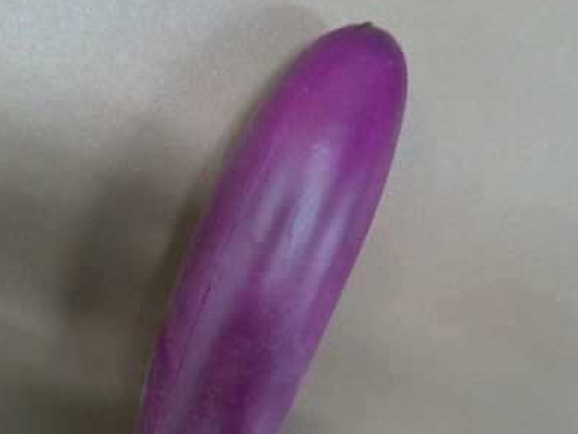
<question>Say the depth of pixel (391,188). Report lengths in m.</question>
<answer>approx. 0.185 m</answer>
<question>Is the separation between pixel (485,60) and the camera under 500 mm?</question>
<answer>yes</answer>
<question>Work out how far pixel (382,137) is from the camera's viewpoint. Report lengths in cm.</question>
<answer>approx. 13.7 cm</answer>
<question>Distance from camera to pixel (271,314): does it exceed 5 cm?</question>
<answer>yes</answer>
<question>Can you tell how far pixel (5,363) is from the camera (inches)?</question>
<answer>approx. 5.7 in</answer>
